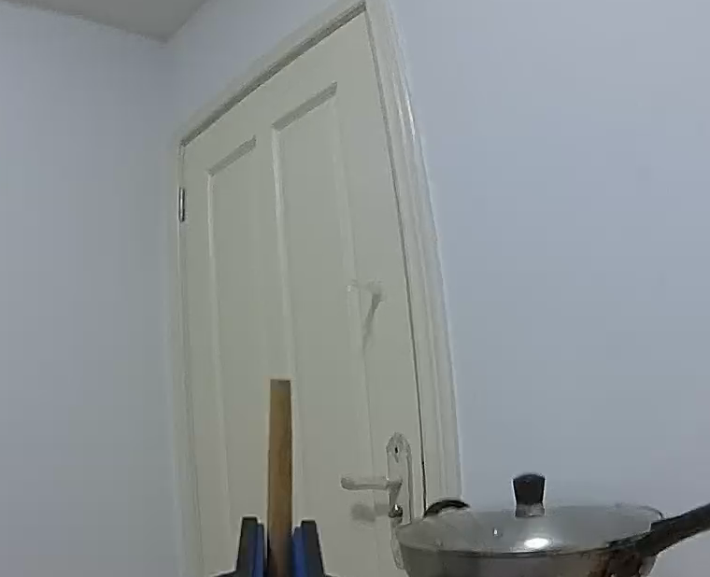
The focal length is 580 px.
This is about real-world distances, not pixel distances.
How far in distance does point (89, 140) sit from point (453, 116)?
1214 mm

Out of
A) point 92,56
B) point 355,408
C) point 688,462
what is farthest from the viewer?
point 92,56

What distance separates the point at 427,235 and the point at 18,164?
124.2 cm

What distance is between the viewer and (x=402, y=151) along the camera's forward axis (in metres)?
1.149

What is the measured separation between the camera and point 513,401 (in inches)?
36.12

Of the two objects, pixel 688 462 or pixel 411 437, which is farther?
pixel 411 437

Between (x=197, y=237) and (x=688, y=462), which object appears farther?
(x=197, y=237)

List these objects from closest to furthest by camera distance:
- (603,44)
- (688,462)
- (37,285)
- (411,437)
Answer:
(688,462), (603,44), (411,437), (37,285)

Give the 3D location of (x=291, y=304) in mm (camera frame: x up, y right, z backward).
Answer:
(-37, -146, -1341)

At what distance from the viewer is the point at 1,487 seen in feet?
4.060

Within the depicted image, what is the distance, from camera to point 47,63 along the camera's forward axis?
165.6 cm

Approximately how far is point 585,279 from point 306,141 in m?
0.779

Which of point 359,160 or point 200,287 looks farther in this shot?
point 200,287

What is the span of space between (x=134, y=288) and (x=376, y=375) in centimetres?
92.2

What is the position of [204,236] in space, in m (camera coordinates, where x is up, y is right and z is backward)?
(0.159, -0.437, -1.662)

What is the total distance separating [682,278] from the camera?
0.750 meters

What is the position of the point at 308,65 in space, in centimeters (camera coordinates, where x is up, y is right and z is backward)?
(58.0, -10.3, -142.1)

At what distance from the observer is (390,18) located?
1.221 meters

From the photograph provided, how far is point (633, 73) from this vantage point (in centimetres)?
83.0

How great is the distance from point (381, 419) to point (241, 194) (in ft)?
2.528

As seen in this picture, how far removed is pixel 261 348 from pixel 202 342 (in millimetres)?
277

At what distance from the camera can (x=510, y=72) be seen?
0.999 m

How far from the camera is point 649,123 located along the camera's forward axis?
0.807 metres
